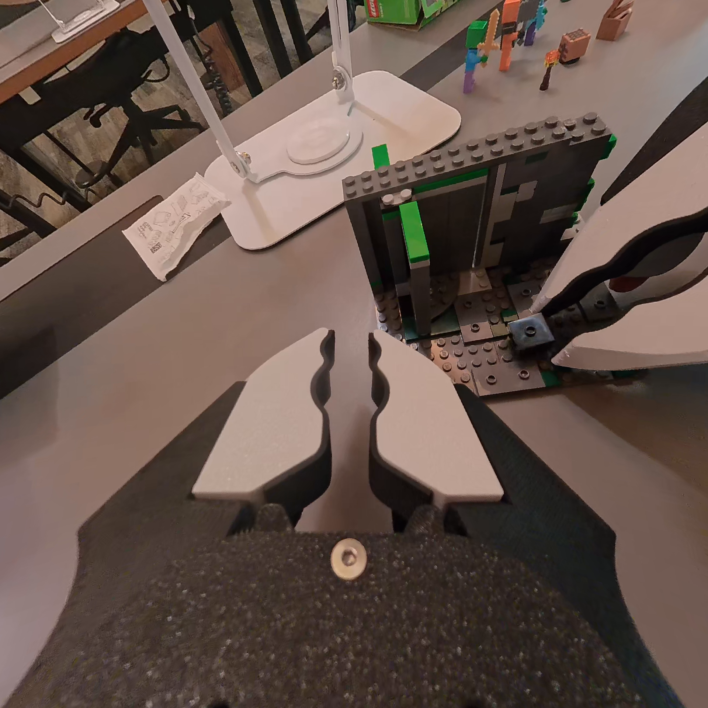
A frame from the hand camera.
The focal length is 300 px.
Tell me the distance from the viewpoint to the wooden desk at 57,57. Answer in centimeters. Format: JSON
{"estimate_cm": 89.8}
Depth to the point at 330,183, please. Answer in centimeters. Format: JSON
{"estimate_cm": 26.2}
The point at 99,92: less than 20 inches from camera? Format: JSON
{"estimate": false}
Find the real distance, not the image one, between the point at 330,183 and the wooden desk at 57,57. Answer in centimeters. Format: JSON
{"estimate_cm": 131.4}
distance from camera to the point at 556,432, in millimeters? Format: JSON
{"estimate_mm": 147}
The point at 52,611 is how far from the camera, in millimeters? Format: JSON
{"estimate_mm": 166}
